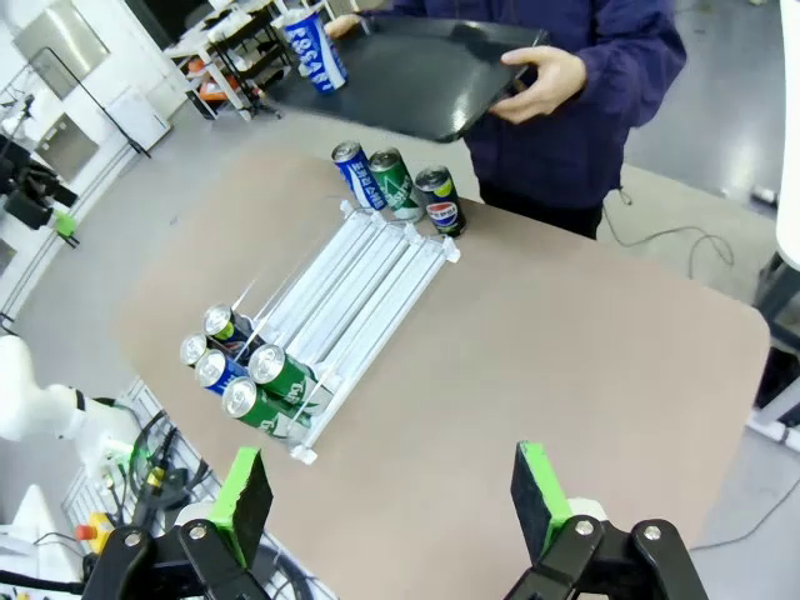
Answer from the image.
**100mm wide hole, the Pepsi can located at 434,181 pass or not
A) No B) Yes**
B

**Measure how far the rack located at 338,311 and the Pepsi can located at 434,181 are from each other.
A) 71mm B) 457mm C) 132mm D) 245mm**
D

